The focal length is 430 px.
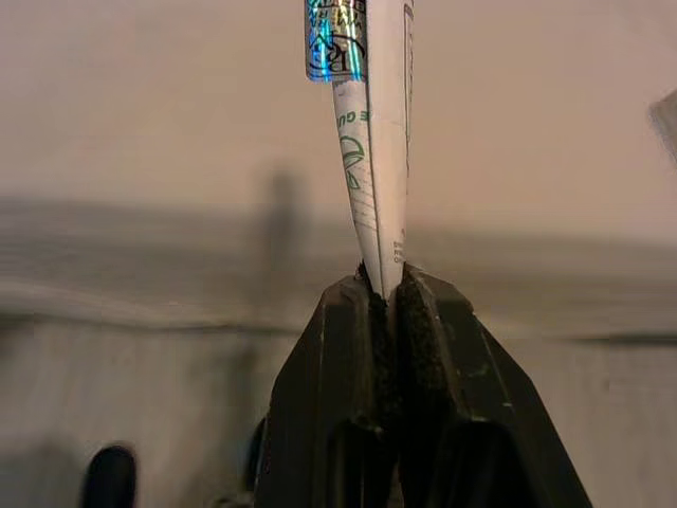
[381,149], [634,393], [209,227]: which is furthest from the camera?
[634,393]

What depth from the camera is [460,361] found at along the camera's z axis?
6.4cm

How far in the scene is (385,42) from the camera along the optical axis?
0.090 metres

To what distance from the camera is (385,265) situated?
87 millimetres

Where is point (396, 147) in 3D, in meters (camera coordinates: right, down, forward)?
(0.012, -0.022, 0.090)

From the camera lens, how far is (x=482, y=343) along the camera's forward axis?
0.068 m

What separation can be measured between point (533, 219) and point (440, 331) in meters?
0.268

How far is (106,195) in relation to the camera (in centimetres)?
28.1

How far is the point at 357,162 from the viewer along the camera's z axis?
0.296ft

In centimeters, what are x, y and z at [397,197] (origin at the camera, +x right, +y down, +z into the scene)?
(1.2, -1.1, 8.9)

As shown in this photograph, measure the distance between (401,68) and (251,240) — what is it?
0.207 m

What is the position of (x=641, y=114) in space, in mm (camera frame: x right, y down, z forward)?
(238, -109, 341)

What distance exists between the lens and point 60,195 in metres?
0.278

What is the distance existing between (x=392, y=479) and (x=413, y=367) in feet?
0.053

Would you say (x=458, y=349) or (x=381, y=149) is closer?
(x=458, y=349)

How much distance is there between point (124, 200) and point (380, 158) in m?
0.244

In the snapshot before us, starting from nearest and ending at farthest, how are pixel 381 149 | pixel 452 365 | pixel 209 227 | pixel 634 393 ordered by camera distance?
pixel 452 365 < pixel 381 149 < pixel 209 227 < pixel 634 393

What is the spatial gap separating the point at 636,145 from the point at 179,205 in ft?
1.117

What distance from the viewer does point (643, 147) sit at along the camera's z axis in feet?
1.090

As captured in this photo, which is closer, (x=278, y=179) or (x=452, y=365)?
(x=452, y=365)

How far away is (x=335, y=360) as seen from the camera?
0.210 feet

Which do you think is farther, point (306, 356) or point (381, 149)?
point (381, 149)

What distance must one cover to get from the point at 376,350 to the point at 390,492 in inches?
0.79
